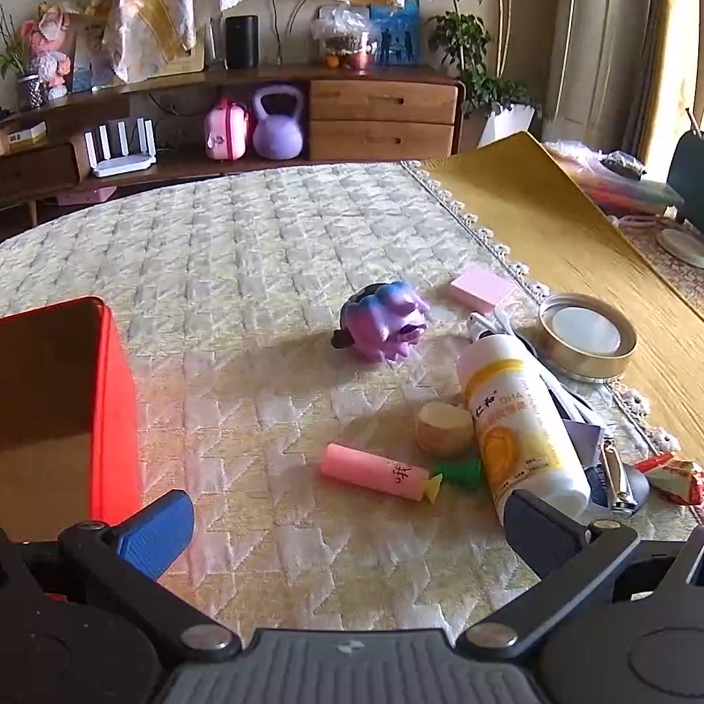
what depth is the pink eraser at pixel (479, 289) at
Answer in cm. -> The camera is 36.4 centimetres from the pink eraser at pixel (479, 289).
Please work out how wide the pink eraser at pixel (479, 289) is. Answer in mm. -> Probably around 41 millimetres.
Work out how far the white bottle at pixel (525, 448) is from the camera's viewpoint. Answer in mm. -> The depth is 209 millimetres.
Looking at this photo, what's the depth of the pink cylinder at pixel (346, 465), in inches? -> I'd estimate 9.4 inches.
